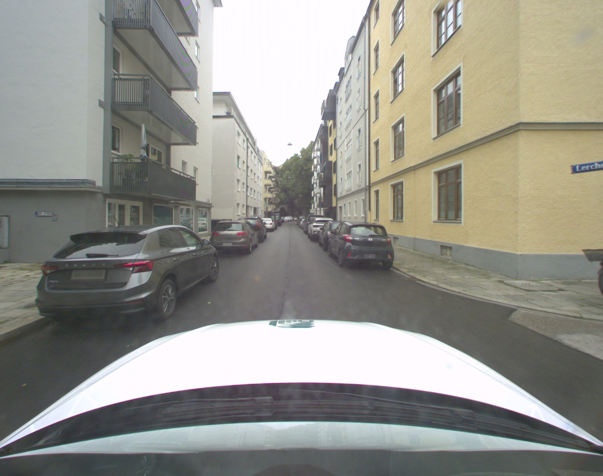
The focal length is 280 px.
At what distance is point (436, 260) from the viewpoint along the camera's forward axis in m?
10.3

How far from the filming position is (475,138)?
28.6 feet

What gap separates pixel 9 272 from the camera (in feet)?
22.1

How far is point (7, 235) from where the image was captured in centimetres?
778

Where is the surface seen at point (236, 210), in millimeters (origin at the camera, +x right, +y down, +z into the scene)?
(-7541, -3075, 30894)

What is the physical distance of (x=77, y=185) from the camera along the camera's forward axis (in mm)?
7830

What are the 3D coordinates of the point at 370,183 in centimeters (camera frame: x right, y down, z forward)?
(483, -388, 1965)

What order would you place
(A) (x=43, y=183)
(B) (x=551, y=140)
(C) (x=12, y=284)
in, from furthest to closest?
(A) (x=43, y=183)
(B) (x=551, y=140)
(C) (x=12, y=284)

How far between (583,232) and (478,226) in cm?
224

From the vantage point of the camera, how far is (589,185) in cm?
736

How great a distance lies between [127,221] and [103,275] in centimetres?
767

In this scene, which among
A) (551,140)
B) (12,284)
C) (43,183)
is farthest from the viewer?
(43,183)

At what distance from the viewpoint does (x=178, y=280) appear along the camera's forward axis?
4.75 metres

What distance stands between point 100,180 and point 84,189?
0.90 meters

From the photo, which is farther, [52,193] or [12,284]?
[52,193]

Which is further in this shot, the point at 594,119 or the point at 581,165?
the point at 594,119

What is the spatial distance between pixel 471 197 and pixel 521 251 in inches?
92.7

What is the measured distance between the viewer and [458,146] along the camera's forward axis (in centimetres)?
960

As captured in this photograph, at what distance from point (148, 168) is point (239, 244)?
14.4ft

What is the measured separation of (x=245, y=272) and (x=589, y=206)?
9143 mm

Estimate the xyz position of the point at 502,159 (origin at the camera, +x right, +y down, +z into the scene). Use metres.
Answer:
(5.48, -2.15, 7.70)

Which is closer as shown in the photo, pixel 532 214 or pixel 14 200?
pixel 532 214

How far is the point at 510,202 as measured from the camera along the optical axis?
7560 millimetres
